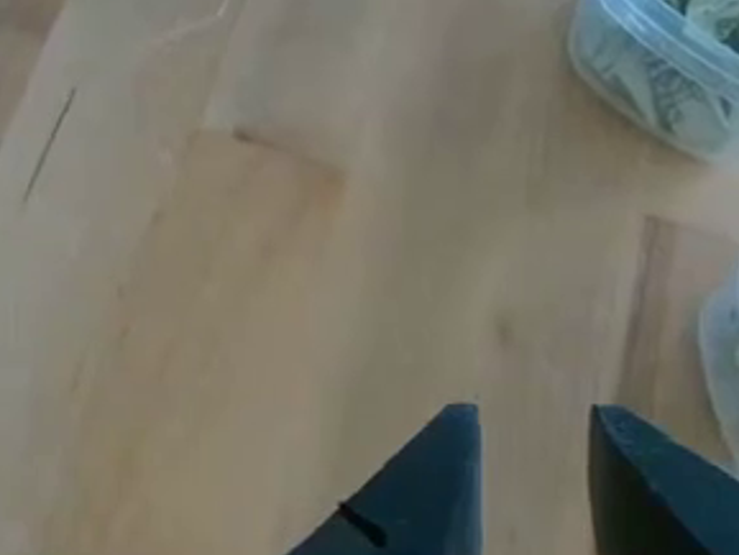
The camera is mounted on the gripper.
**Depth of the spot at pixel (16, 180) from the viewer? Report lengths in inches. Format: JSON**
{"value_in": 9.1}

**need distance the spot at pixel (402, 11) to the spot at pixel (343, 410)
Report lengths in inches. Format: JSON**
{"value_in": 4.8}

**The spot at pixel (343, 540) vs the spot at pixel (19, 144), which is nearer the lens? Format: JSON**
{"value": "spot at pixel (343, 540)"}

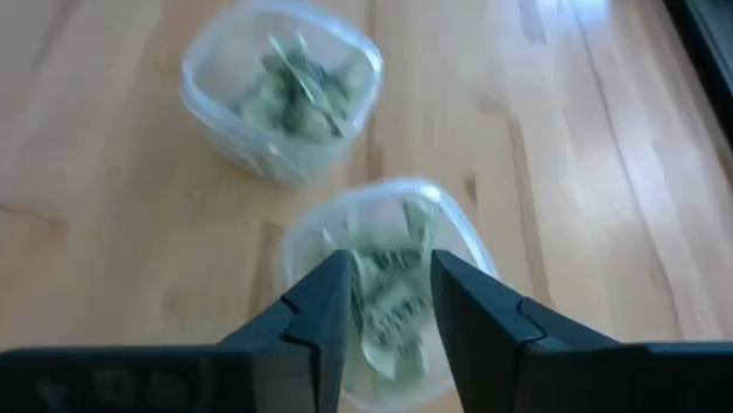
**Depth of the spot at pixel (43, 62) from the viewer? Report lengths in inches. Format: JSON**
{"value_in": 8.1}

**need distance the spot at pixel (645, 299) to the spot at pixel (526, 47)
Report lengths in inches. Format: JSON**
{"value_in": 8.8}

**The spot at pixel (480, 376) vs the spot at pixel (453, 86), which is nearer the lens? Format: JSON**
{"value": "spot at pixel (480, 376)"}

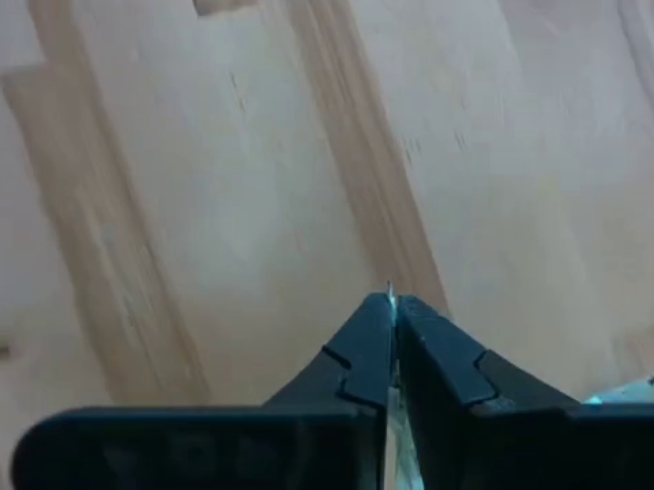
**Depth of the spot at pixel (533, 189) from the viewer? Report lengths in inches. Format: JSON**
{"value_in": 5.1}

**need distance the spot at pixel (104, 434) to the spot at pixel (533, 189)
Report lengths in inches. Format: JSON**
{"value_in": 5.0}

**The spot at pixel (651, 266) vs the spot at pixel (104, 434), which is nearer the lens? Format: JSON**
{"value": "spot at pixel (104, 434)"}

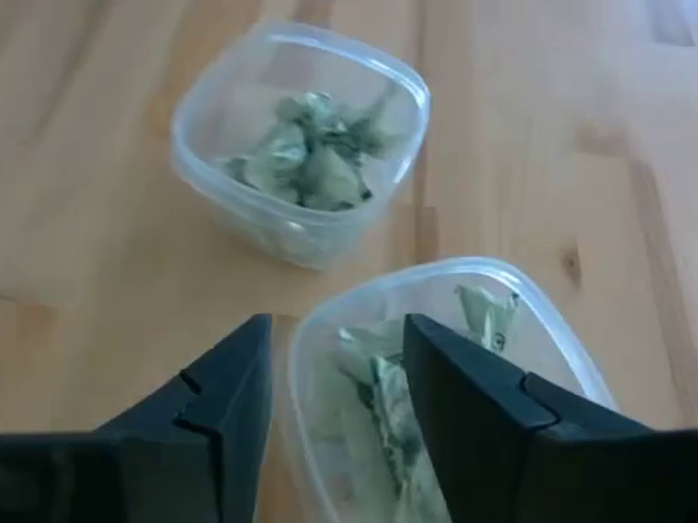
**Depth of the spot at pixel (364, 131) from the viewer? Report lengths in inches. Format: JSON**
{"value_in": 6.9}

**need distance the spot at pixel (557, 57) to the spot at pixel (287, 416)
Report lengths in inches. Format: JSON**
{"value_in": 10.1}

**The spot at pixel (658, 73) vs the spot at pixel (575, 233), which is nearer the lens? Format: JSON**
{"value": "spot at pixel (575, 233)"}

